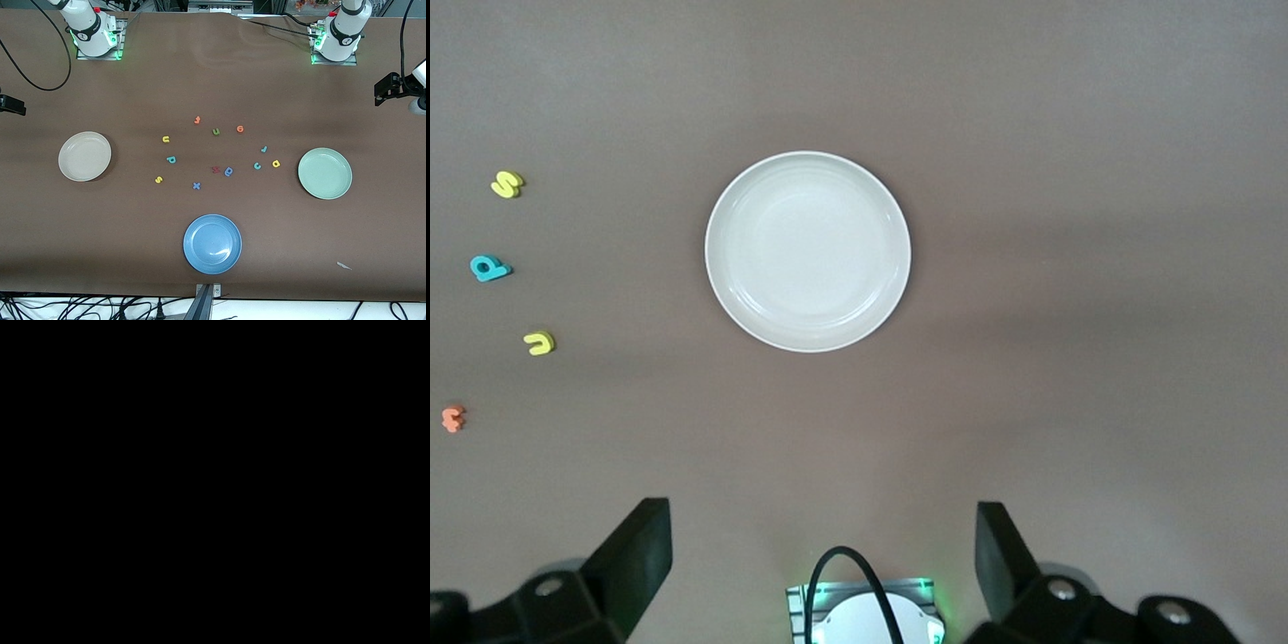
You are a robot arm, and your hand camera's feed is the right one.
Prompt: wrist view, how much up or down to line the jaws with the beige plate at pixel 807,253? Measure in inches.
Response: 3.5 inches up.

Prompt: From the wrist camera, does the beige plate at pixel 807,253 show up left or right of the gripper?
Response: Left.

